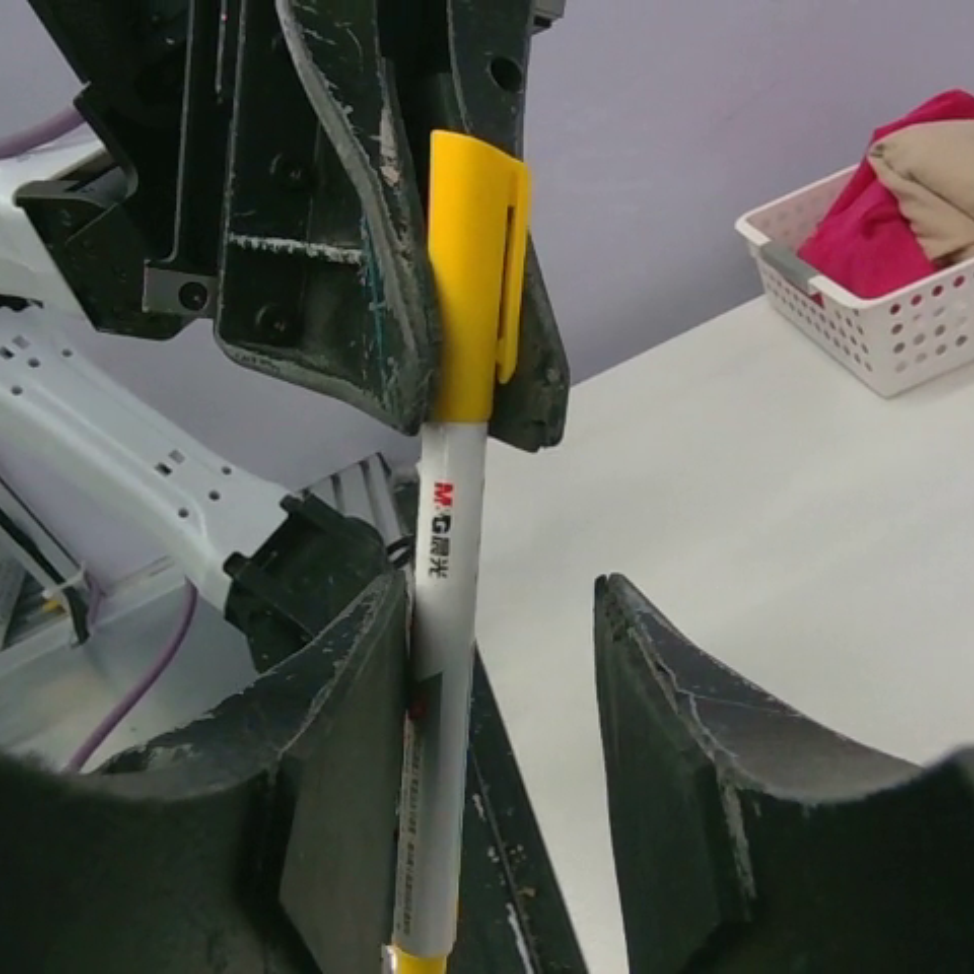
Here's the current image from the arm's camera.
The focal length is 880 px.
How far is the yellow cap at pixel (x=475, y=214) laterally from where the fingertips are? In cm, please.

Left 0.4cm

How deep is the yellow cap at pixel (x=475, y=214) relative to the fingertips, in the gripper's pointing direction?
A. 3.0cm
B. 1.4cm

A

